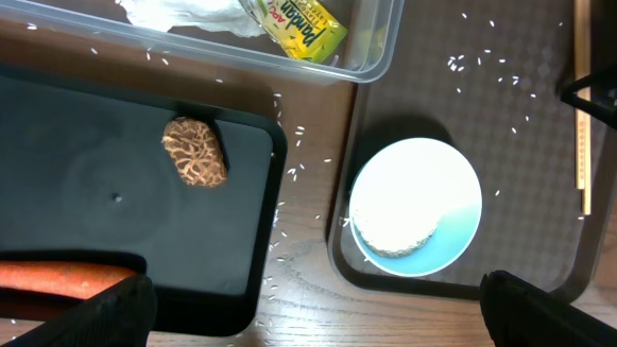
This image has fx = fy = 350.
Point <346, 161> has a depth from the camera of 32.2 cm.
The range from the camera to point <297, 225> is 32.8 cm.
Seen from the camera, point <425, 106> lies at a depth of 32.9 cm.
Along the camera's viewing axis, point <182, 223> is 31.1 cm out.
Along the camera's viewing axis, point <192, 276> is 31.8 cm out.
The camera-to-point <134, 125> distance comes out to 29.6 cm.
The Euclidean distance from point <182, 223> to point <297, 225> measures 10.4 cm.
